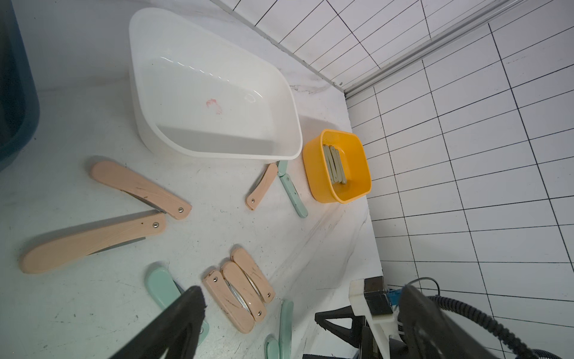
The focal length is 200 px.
What horizontal-and-vertical displacement aligns the gripper with the pink stain at column 212, row 101?
Answer: 13.4 cm to the left and 4.8 cm up.
Do you know how far the fingertips are from the yellow box at column 327, row 192?
Answer: I estimate 34.8 cm.
After a 66 cm push forward along its pointing axis, is the end effector still shy of the pink stain at column 212, row 101?
Answer: nope
